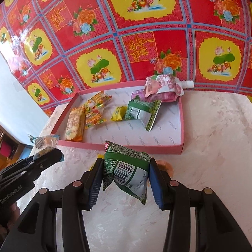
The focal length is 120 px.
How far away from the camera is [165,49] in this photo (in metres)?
0.197

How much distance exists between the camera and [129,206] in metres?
0.141

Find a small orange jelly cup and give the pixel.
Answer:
[165,166]

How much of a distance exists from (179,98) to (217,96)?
0.384 ft

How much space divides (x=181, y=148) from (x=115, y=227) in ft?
0.488

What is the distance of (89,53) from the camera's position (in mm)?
231

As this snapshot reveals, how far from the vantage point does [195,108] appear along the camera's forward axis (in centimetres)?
21.3

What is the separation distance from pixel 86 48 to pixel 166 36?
175 millimetres

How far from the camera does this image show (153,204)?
13.3cm

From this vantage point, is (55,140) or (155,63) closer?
(55,140)

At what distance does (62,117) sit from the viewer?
28.4cm

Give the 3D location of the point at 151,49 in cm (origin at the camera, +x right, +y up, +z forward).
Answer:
(5.2, 15.8, 20.4)

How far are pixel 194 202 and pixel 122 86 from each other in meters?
0.285

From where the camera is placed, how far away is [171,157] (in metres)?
0.170

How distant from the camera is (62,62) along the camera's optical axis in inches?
9.99

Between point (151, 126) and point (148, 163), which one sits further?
point (151, 126)

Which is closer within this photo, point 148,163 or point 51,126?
point 148,163

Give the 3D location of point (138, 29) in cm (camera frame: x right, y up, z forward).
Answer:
(2.4, 18.7, 17.4)

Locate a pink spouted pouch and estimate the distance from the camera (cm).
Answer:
[163,88], 19.9 cm
